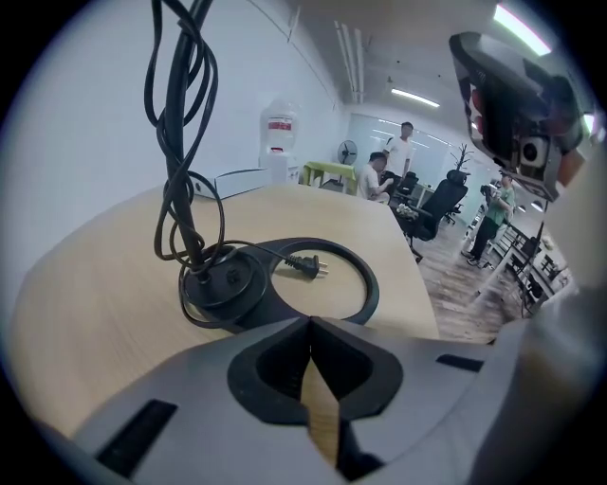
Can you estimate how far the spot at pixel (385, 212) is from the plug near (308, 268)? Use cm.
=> Approx. 38.0 centimeters.
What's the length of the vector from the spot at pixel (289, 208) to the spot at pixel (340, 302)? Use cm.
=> Approx. 25.8 centimeters.
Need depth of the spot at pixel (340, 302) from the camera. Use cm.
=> Approx. 15.0 centimeters.
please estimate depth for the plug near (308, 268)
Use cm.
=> Approx. 16.6 centimeters.
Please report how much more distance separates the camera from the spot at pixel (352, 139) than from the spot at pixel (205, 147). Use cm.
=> Approx. 306.6 centimeters.
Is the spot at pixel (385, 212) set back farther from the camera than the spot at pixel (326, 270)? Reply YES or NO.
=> YES.
